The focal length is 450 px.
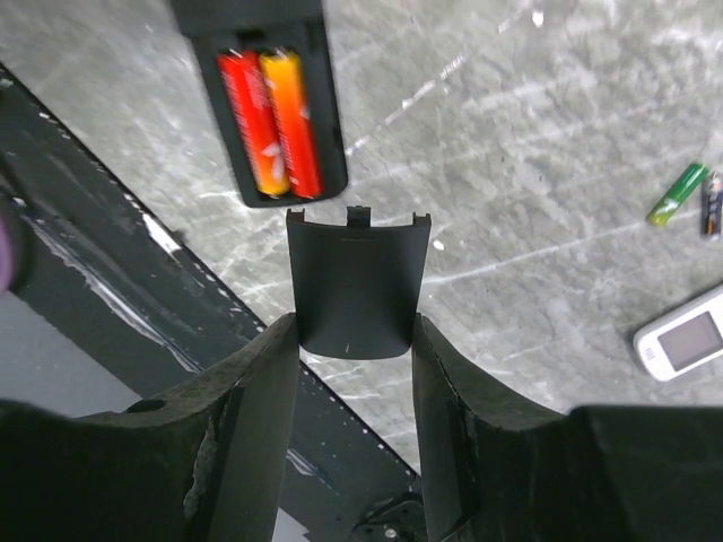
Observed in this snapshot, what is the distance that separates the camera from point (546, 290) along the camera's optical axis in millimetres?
311

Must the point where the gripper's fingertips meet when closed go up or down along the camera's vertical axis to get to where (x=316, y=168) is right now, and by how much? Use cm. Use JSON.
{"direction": "up", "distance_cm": 5.0}

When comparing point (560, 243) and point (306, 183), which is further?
point (560, 243)

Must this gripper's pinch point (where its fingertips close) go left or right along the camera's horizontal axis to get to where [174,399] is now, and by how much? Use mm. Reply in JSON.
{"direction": "left", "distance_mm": 29}

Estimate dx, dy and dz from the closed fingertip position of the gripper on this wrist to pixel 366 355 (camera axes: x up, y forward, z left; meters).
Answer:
(-0.010, -0.001, -0.004)

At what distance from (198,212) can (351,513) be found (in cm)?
29.2

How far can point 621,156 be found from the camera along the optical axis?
274mm

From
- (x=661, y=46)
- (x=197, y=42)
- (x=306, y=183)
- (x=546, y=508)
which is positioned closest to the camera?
(x=546, y=508)

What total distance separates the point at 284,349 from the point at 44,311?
290 mm

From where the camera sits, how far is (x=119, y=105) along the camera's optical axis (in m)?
0.264

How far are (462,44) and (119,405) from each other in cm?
35.8

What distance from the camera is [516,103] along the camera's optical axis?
263mm

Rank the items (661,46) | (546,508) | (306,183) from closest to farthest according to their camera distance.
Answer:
(546,508) → (306,183) → (661,46)

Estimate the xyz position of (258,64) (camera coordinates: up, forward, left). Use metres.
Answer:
(0.054, 0.118, 0.030)

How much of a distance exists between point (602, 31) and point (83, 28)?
29.3 cm

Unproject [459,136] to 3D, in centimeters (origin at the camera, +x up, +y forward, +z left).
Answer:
(8.1, 27.0, -5.4)

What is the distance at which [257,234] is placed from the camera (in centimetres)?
29.6

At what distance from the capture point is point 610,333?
1.064 feet

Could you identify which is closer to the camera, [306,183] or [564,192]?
[306,183]

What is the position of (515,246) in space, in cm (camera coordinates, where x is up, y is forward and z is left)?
(1.5, 29.8, -9.8)

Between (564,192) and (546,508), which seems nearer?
(546,508)

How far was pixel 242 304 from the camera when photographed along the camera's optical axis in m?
0.316

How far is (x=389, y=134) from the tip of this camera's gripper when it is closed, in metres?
0.158

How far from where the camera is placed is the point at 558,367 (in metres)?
0.336

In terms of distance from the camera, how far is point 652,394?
34.6cm

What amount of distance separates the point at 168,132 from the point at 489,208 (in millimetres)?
206

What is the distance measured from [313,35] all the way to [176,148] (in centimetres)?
19.0
